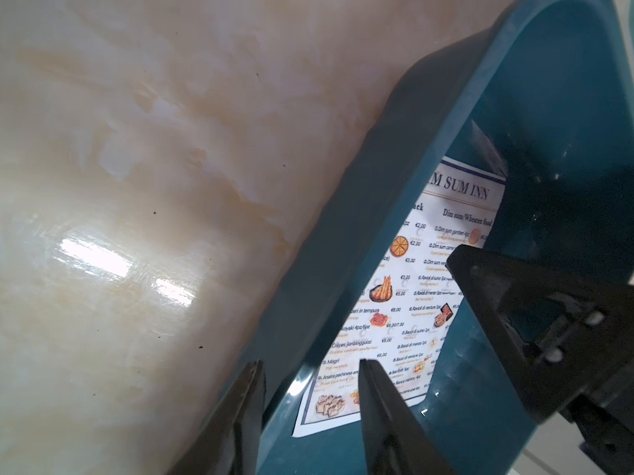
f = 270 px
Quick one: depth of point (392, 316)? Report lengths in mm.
~203 millimetres

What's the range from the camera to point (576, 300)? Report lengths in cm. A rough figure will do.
~12 centimetres

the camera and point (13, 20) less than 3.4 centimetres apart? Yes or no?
no

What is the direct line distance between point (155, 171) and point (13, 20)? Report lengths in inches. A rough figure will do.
~2 inches

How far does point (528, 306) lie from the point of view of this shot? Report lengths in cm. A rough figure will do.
~14 centimetres

